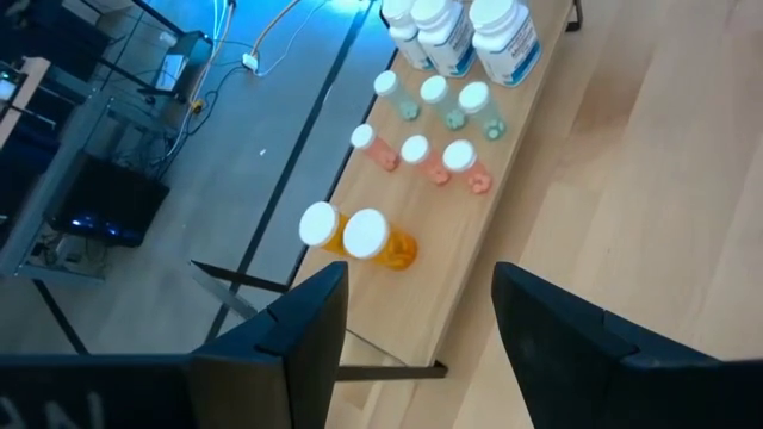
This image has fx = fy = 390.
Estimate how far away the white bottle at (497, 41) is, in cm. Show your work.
Physical span ≈ 5.6 cm
Endpoints: (476, 49), (535, 30)
Span in the image = √((535 - 476)² + (49 - 30)²) = 62 px
Distance from the camera = focal length × physical span / span in the image = 390 × 5.6 / 62 = 35.2 cm
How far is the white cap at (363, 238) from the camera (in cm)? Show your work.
Physical span ≈ 4.5 cm
Endpoints: (354, 256), (377, 211)
Span in the image = √((377 - 354)² + (256 - 211)²) = 51 px
Distance from the camera = focal length × physical span / span in the image = 390 × 4.5 / 51 = 34.4 cm
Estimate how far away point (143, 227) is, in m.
2.514
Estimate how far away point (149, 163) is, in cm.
270.6
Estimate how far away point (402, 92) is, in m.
0.410
